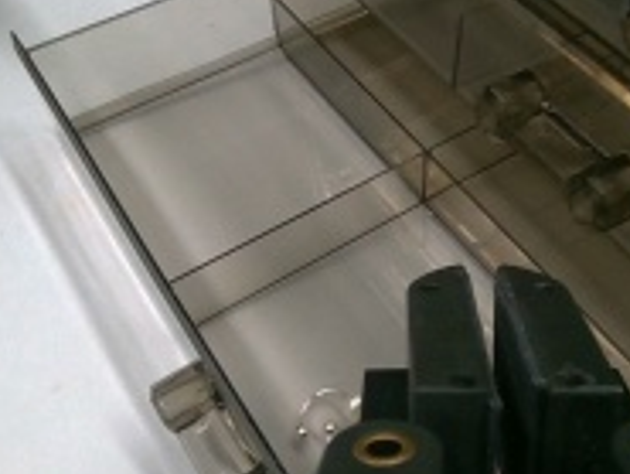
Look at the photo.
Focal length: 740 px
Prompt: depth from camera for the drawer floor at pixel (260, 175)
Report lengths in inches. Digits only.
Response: 7.7

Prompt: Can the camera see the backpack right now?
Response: nope

